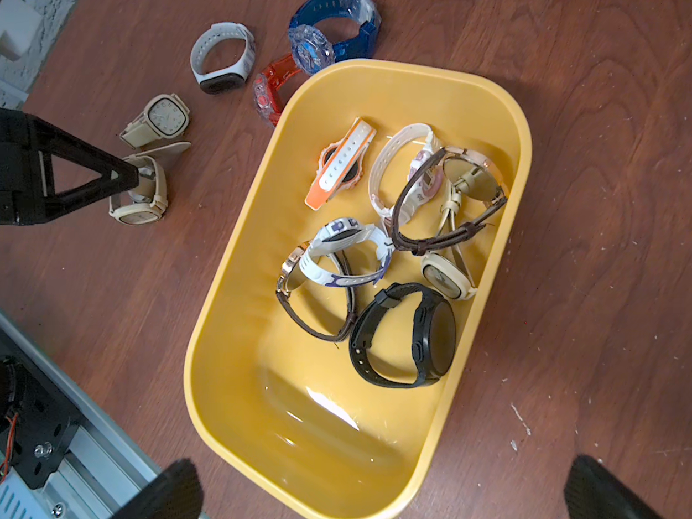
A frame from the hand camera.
Along the tool axis, the yellow tray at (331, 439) sits beyond the tool tip by 4.7 inches.
Ignoring sideways offset, the round black watch at (434, 317) is ahead of the fingertips along the tool axis by 4.9 inches.
Lining my fingers up with the yellow tray takes a sideways move of 1.6 inches left.
Relative to the end effector, the round black watch at (434, 317) falls on the right.
